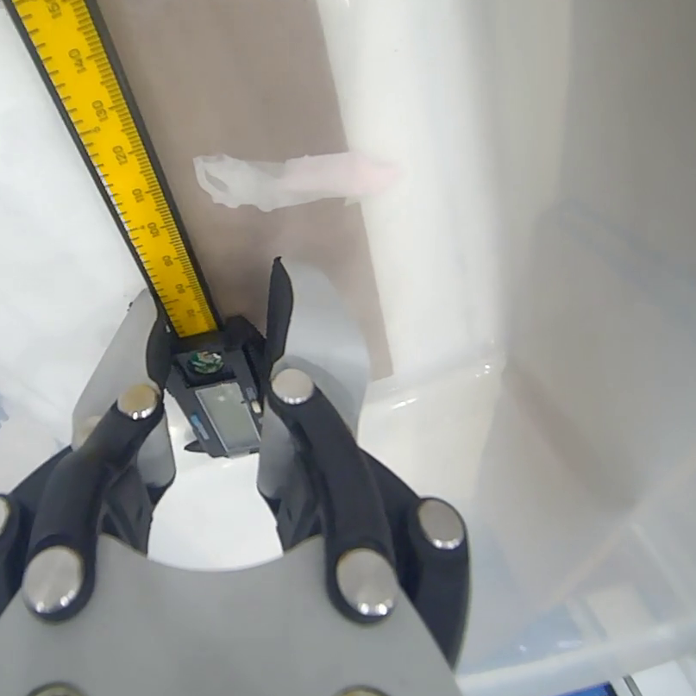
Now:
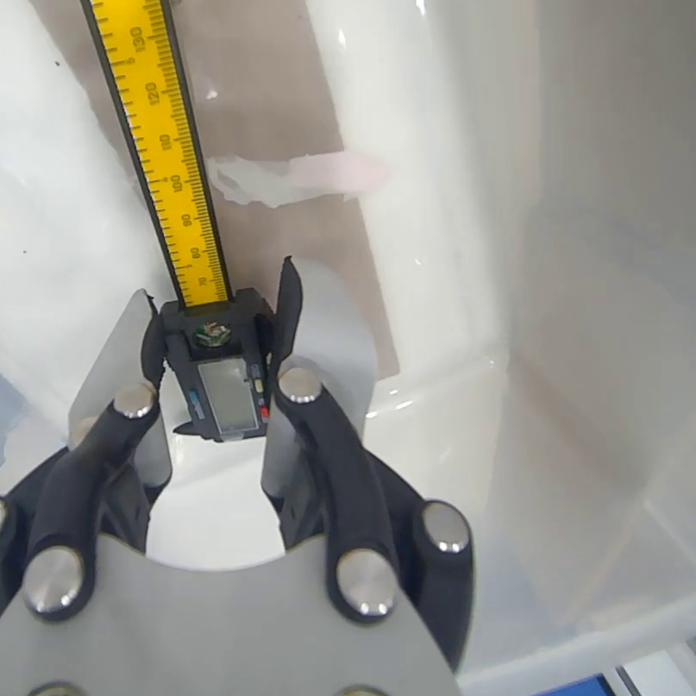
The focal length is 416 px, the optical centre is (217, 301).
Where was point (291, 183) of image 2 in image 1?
[288, 184]
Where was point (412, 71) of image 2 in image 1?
[428, 63]
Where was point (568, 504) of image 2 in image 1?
[556, 513]
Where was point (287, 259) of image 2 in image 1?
[277, 260]
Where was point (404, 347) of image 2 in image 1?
[399, 350]
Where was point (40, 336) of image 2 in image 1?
[17, 340]
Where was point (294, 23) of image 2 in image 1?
[296, 5]
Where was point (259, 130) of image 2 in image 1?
[253, 127]
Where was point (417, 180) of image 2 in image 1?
[425, 183]
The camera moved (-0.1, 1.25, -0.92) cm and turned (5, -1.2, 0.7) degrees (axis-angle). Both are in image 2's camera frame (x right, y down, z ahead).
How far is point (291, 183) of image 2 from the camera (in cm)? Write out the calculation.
In image 1: (288, 184)
Lens distortion: small
Corrected for the turn = (288, 184) rotated by (-5, 1.2, -0.7) degrees = (294, 221)
Parallax in y = 221 - 183 = 38 px
Pixels from centre = 221 - 301 = -80 px
Depth = (focal length * move down - pixels from centre * move ahead) / parallax = (416 * 1.25 - (-80) * (-0.92)) / 38 = (520 - 73.6) / 38 = 446.4 / 38 = 11.7 cm
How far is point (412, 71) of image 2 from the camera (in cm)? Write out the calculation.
In image 1: (428, 63)
Lens distortion: too large to triangulate
Depth ~ 10.1 cm
